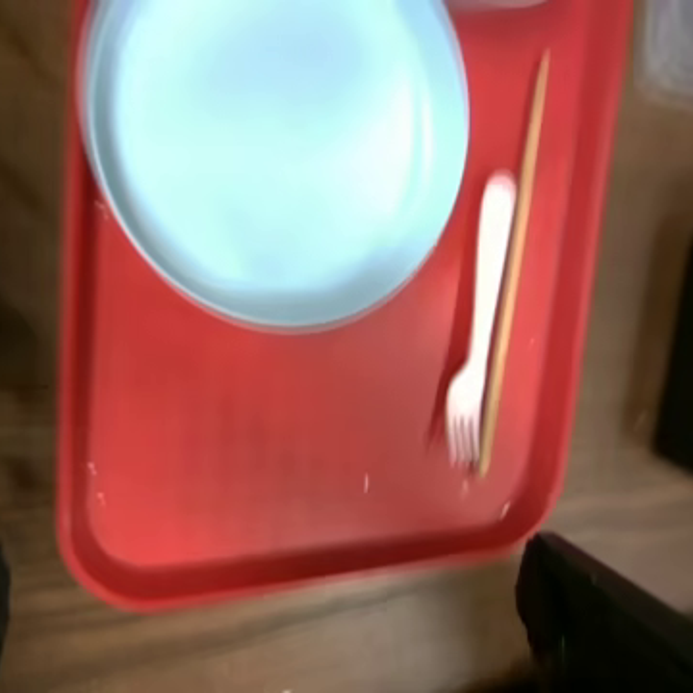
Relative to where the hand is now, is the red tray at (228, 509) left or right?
left
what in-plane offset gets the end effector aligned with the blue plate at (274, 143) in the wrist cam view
right by 0.5 cm, up by 3.0 cm
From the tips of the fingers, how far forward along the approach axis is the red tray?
17.3 cm
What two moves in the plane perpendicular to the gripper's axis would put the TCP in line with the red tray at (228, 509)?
left by 1.8 cm, down by 13.6 cm
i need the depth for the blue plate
28.9 cm
